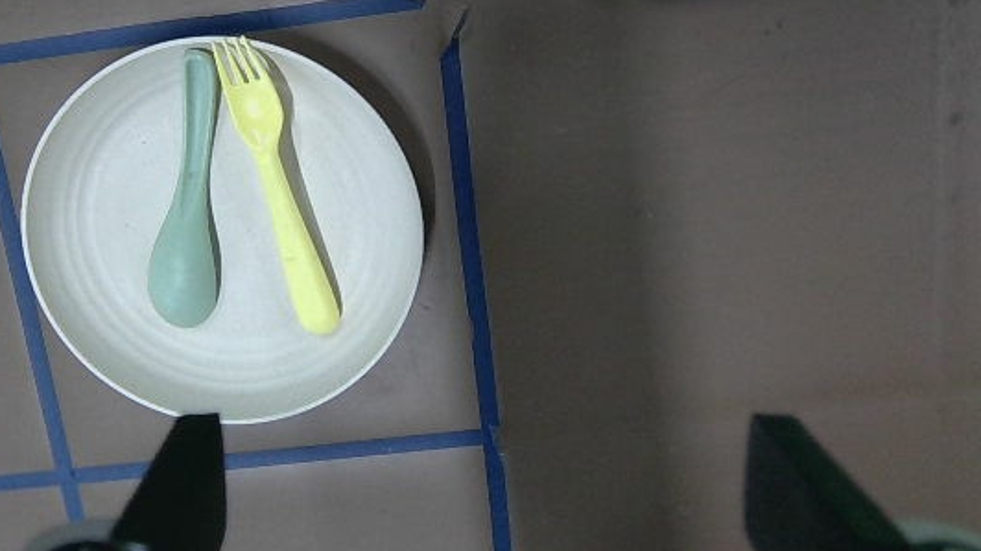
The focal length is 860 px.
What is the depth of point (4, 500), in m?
0.493
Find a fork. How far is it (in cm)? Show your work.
Pixel: (277, 187)
Opposite edges: (233, 39), (331, 333)
Apparent span = √((331 - 233)² + (333 - 39)²) = 310 px
True span ≈ 15.8 cm
Distance = focal length × true span / apparent span = 860 × 15.8 / 310 = 43.8 cm
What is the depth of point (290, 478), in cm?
48.6
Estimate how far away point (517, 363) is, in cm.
46.5
